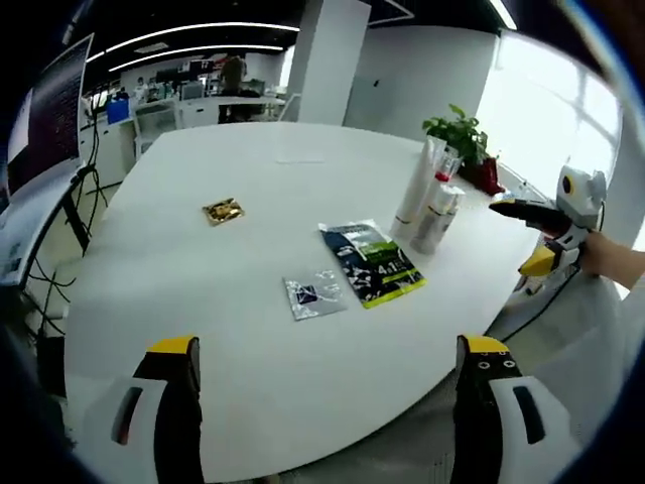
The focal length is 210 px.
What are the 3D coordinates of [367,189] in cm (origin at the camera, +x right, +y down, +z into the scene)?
(9.9, -12.9, 50.7)

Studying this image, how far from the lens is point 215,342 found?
0.178 metres

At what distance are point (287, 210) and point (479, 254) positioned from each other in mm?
427

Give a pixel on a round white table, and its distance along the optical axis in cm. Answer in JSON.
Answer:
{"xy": [252, 192], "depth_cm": 40.0}

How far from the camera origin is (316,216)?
1.231 feet

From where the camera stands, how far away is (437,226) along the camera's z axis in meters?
0.319

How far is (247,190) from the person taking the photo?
1.322 feet

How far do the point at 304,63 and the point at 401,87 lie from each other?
1422 millimetres

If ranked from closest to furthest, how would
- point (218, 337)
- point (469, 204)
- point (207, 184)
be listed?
point (218, 337)
point (207, 184)
point (469, 204)

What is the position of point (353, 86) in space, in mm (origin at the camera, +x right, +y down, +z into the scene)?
(469, -2785, 3074)

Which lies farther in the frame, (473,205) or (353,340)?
(473,205)

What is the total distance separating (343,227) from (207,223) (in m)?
0.229

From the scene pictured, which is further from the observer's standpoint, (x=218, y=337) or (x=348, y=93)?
(x=348, y=93)

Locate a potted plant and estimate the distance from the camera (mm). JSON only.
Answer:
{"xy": [459, 131], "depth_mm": 761}

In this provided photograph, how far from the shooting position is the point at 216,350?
0.172 metres

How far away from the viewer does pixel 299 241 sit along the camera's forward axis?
12.55 inches

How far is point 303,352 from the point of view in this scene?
19.4 cm

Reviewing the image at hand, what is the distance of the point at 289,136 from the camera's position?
2.515 feet

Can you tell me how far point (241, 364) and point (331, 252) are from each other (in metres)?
0.197
